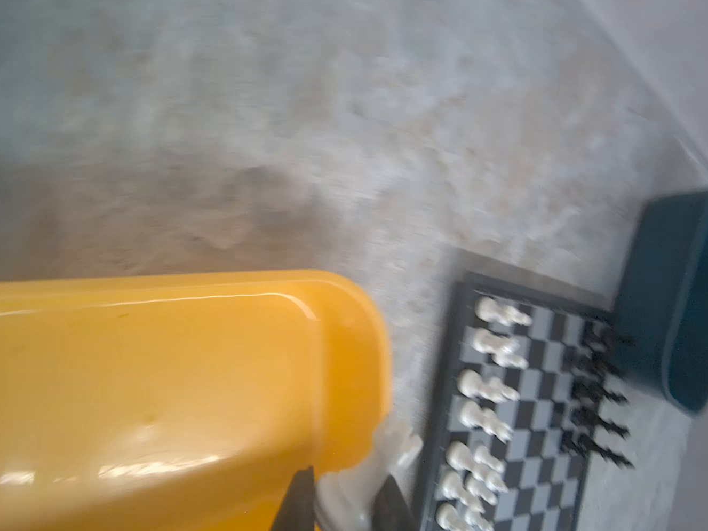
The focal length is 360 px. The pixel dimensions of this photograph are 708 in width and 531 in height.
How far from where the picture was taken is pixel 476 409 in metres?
0.297

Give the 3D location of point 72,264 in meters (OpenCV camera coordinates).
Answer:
(-0.145, 0.000, 0.176)

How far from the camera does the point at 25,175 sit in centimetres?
16.6

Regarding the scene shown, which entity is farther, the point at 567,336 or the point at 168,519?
the point at 567,336

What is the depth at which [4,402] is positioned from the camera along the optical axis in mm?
162

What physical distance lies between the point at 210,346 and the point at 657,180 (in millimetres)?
574

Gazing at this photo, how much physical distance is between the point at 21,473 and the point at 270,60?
0.252 m

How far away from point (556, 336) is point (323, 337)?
0.821 feet

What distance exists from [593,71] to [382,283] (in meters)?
0.332

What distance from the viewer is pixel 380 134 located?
0.268 meters

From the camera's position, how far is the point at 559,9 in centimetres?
36.4

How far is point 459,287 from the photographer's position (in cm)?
29.5

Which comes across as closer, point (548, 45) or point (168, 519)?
point (168, 519)

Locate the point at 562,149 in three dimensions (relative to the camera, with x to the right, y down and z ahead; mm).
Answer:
(211, -109, 382)

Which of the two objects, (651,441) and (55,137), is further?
(651,441)

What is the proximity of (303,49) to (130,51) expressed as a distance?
99mm

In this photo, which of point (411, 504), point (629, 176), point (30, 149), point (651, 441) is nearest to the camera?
point (30, 149)

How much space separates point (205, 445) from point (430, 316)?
0.624ft

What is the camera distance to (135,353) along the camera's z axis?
0.189m

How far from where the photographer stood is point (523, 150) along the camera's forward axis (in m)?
0.350

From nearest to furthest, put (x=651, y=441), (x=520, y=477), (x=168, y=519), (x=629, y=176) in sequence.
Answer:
1. (x=168, y=519)
2. (x=520, y=477)
3. (x=629, y=176)
4. (x=651, y=441)

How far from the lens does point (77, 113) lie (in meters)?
0.175

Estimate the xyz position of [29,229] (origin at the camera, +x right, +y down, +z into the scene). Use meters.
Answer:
(-0.159, -0.016, 0.167)
